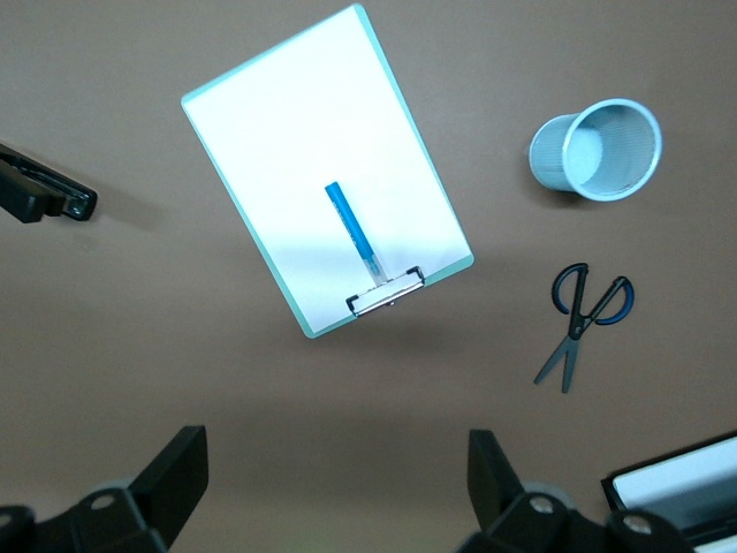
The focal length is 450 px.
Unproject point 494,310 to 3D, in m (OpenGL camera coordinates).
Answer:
(0.148, -0.038, -0.535)

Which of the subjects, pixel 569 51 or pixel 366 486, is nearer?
pixel 569 51

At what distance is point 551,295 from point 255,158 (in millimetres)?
379

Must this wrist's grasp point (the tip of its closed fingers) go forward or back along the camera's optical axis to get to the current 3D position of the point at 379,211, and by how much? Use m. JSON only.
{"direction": "forward", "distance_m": 0.346}

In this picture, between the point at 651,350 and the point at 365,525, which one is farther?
the point at 365,525

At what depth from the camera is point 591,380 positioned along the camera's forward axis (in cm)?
55.3

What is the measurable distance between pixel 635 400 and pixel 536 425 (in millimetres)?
127

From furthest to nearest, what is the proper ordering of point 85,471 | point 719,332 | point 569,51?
point 85,471 → point 719,332 → point 569,51

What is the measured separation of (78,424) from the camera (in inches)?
22.69

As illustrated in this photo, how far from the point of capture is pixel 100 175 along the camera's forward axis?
507 mm

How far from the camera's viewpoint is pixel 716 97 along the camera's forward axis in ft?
1.57

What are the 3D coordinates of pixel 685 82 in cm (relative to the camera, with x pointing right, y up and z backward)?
(34.0, 21.2, -47.7)

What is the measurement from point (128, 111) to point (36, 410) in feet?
1.32

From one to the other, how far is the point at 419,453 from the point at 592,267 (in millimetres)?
316

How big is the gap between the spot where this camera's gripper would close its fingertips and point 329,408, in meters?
0.42

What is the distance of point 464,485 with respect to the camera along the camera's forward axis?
1.928 ft

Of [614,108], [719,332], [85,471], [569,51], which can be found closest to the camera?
[614,108]

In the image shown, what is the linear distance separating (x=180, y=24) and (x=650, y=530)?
0.56m

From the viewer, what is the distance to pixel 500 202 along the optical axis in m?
0.51

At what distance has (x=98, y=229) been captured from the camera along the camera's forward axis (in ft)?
1.71

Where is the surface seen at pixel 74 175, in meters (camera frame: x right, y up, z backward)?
(-0.341, 0.118, -0.507)

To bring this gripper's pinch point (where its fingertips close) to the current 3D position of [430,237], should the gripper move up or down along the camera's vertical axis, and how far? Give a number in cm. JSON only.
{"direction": "up", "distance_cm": 10.7}

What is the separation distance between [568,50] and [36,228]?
63.6cm

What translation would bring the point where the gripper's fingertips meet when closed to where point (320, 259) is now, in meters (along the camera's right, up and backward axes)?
(-0.048, 0.082, -0.359)

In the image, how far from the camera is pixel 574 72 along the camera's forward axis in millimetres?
477

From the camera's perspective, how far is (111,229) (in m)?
0.52
